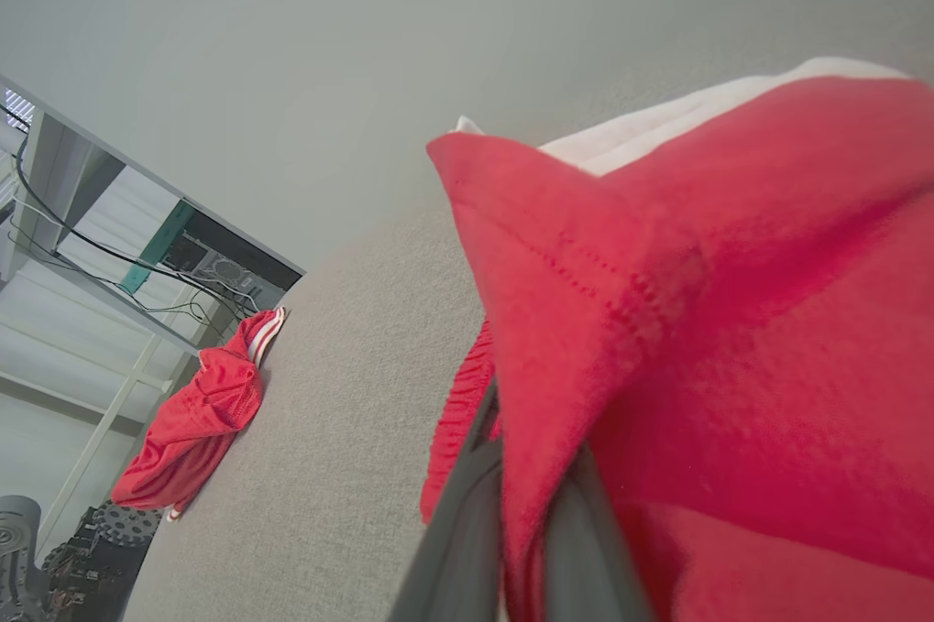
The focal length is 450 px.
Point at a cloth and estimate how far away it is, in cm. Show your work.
Location: (208, 411)
Opposite edges: (139, 508), (280, 308)
Span in pixels = √((280 - 139)² + (508 - 308)²) = 245 px
True span ≈ 21.6 cm
Distance = focal length · true span / span in pixels = 450 · 21.6 / 245 = 39.7 cm
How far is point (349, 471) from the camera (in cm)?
23.0
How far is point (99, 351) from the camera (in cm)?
194.0
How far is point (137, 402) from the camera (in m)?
2.022
